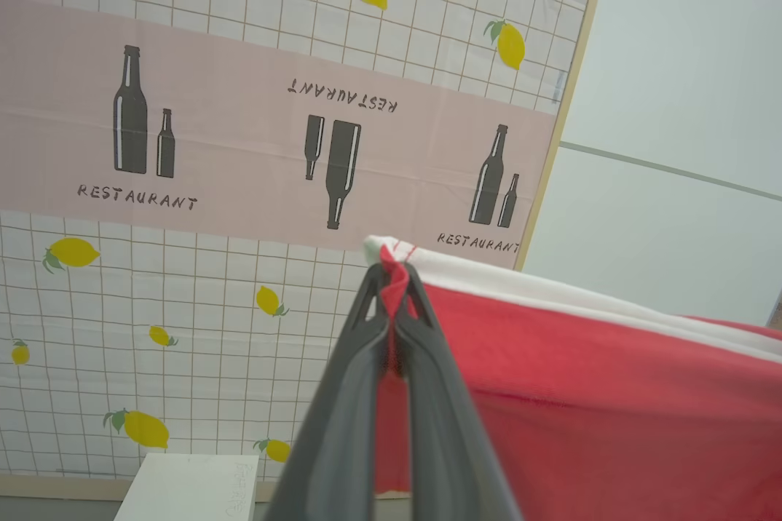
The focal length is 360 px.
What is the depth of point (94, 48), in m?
0.477
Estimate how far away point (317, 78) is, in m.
0.547
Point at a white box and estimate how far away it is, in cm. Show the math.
Position in the image: (190, 491)
Edges: (129, 488), (255, 488)
Apparent size = 255 − 129 = 126 px
Actual size ≈ 22.4 cm
Depth = focal length × actual size ÷ apparent size = 360 × 22.4 ÷ 126 = 64.0 cm
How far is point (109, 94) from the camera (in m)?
0.497
